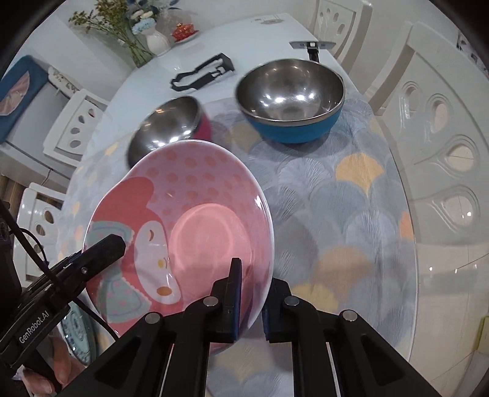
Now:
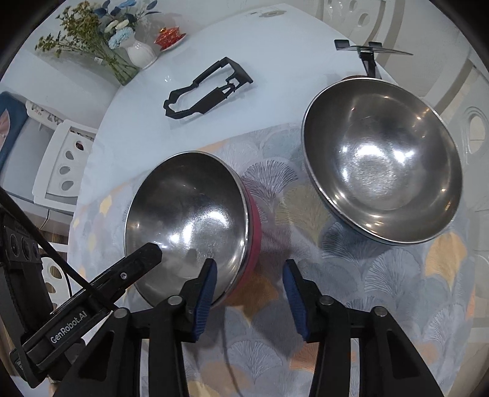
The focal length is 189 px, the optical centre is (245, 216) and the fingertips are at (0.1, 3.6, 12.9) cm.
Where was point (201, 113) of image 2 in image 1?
[195, 89]
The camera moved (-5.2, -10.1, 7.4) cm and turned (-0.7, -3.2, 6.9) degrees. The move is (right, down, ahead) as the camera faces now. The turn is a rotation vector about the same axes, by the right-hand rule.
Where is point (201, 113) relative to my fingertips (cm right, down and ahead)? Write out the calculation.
Match in image 1: (195, 89)
Lens distortion: too large to triangulate
Depth by eye ≈ 24.2 cm
Right of the camera ≈ -6.5 cm
Down from the camera ≈ -15.2 cm
From the fingertips = (right, down, depth) − fingertips = (-6.5, -15.2, 24.2) − (0.1, 3.6, 12.9) = (-6.6, -18.8, 11.3) cm
Would closing now pinch that exact spot? no
